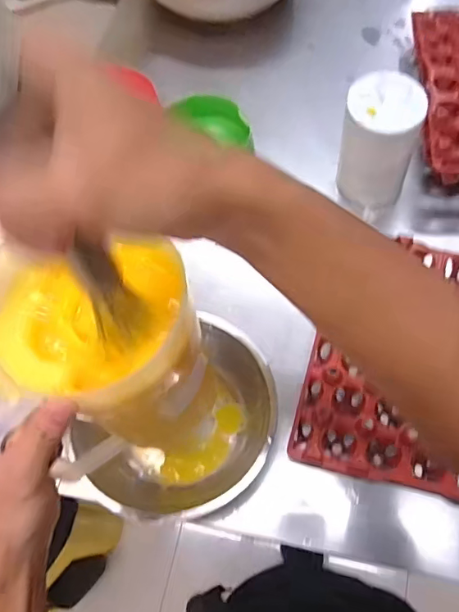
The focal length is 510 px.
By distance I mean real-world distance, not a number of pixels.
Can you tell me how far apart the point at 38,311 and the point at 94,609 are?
119.3 centimetres

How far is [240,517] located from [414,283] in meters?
1.052

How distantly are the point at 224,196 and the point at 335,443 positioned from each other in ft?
1.358

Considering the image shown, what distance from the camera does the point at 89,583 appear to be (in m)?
1.263

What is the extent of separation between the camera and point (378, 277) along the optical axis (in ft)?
0.734

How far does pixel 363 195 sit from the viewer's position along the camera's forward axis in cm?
67.3

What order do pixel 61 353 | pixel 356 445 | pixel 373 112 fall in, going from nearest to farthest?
1. pixel 61 353
2. pixel 356 445
3. pixel 373 112

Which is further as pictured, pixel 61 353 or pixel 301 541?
pixel 301 541

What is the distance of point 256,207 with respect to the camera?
212mm

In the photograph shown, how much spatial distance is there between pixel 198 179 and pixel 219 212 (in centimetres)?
1.7

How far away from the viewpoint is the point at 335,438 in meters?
0.547

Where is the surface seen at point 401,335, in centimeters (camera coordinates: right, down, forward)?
(8.0, 1.4, 23.1)

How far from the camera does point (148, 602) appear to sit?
4.071 feet

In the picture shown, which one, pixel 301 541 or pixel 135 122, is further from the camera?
pixel 301 541

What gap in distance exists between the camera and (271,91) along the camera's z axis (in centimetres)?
87.1

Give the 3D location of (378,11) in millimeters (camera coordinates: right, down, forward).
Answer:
(239, -462, 841)

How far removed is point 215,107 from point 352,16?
0.323m

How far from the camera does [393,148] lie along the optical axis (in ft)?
2.058

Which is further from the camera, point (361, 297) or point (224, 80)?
point (224, 80)

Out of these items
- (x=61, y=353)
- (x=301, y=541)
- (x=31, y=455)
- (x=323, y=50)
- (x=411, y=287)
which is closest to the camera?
(x=411, y=287)

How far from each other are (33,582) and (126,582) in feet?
3.570

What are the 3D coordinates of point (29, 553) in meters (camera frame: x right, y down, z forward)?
(-0.125, 0.157, 0.320)

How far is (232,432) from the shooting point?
56.7 centimetres
